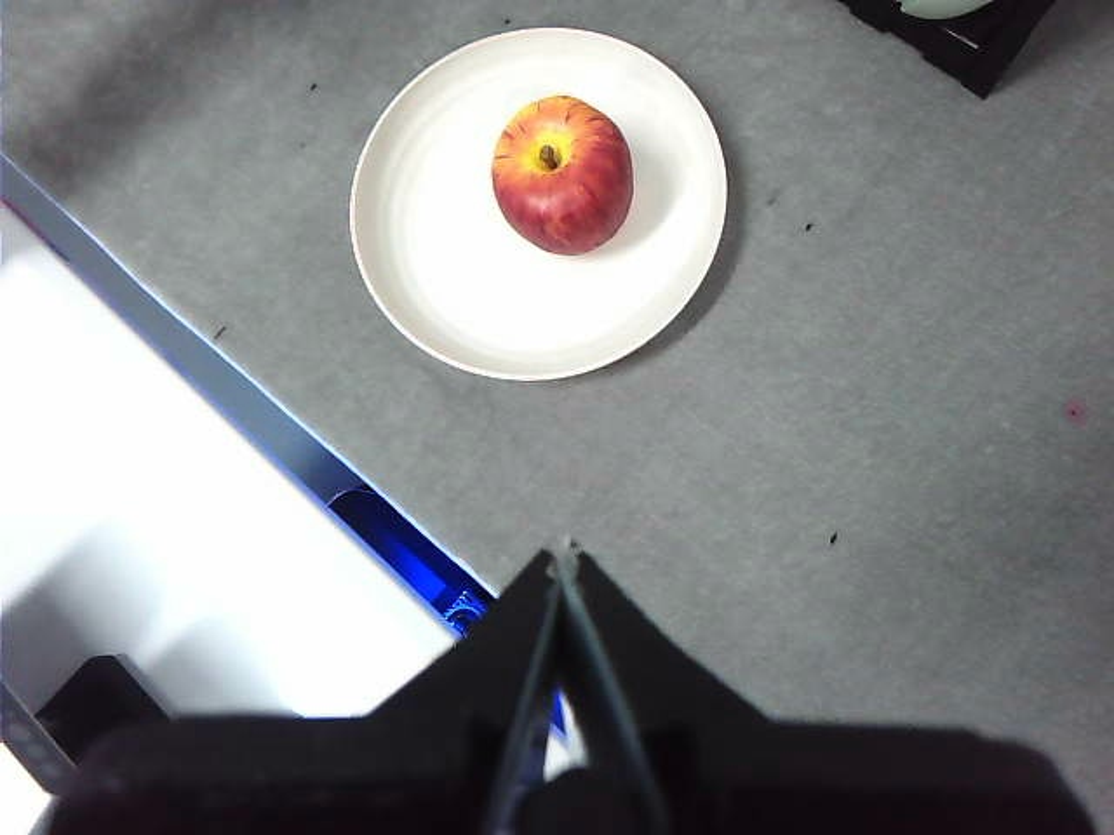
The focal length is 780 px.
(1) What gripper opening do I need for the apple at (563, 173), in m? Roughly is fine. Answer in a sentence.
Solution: Side to side, the width of the apple at (563, 173) is about 0.07 metres.
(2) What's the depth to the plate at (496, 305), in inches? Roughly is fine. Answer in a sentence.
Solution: Looking through the camera, the plate at (496, 305) is about 17 inches away.
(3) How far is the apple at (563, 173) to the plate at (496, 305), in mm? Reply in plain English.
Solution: Straight-line distance, the apple at (563, 173) to the plate at (496, 305): 84 millimetres.
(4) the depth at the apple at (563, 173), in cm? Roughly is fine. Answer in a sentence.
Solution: Seen from the camera, the apple at (563, 173) lies at a depth of 37 centimetres.
